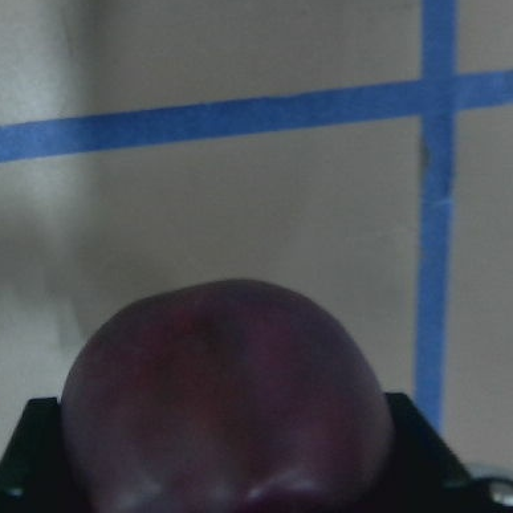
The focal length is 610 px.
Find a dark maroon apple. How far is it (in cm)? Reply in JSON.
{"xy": [223, 397], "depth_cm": 12.6}
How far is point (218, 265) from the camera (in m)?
0.183
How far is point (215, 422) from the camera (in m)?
0.123
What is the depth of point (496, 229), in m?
0.188
